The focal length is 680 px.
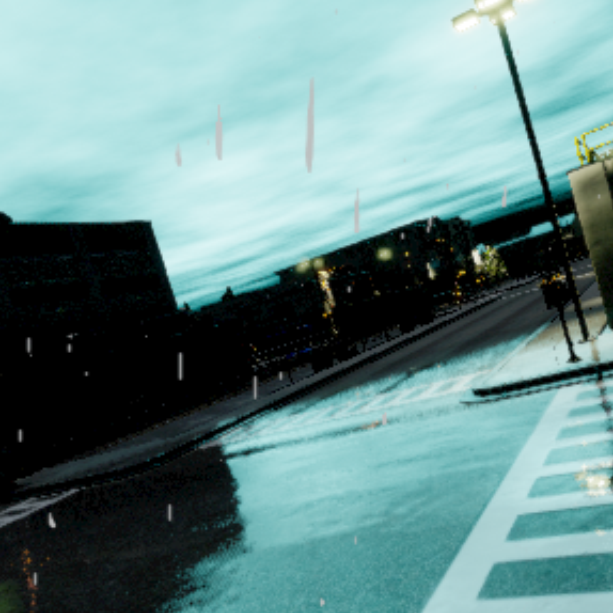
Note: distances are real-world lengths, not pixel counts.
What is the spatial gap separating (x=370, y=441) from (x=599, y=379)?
5.39 metres

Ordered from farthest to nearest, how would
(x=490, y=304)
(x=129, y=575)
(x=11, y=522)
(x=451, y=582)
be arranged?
(x=490, y=304), (x=11, y=522), (x=129, y=575), (x=451, y=582)

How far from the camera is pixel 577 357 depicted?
55.0 ft

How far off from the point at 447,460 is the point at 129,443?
82.1ft

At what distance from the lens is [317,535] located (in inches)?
397

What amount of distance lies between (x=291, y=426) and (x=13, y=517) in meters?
9.36

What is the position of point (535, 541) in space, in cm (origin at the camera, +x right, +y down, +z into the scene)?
(259, 270, 747)

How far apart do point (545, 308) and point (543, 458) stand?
31.6 metres

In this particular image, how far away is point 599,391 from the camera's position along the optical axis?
14.1m

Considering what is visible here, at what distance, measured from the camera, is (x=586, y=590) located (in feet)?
19.8

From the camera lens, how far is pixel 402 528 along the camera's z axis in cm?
922

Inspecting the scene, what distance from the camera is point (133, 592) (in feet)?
32.6

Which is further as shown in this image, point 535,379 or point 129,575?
point 535,379

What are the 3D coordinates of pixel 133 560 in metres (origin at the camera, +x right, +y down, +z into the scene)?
(-3.08, 4.59, 11.76)

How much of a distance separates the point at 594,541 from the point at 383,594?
233 centimetres

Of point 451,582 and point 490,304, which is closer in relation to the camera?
point 451,582

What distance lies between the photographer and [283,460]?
17.1 m

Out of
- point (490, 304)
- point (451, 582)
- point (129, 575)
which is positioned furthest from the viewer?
point (490, 304)

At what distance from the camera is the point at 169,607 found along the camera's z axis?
8818 mm

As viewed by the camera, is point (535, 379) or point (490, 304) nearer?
point (535, 379)

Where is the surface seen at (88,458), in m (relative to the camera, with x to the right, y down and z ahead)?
(-9.94, 7.13, 30.70)

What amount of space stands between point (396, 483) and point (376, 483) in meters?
0.50

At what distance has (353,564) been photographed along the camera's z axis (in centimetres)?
840
